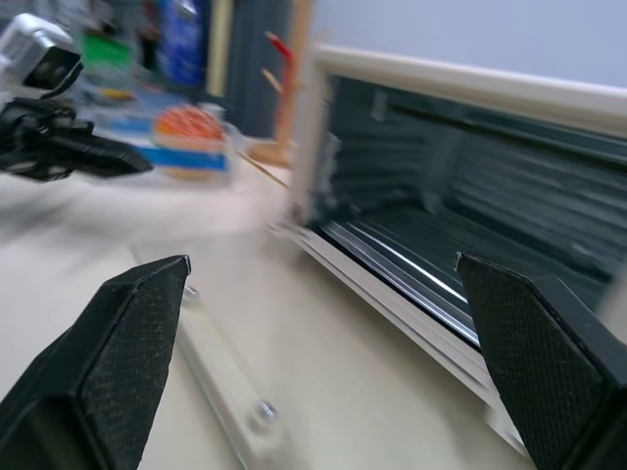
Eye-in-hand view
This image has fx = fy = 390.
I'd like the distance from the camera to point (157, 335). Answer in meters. The camera is 0.081 meters from point (157, 335).
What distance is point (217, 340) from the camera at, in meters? Point (217, 340) sits about 0.232 meters away.
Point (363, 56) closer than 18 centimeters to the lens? No
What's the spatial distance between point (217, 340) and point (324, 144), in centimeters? The distance is about 19.3 centimeters.
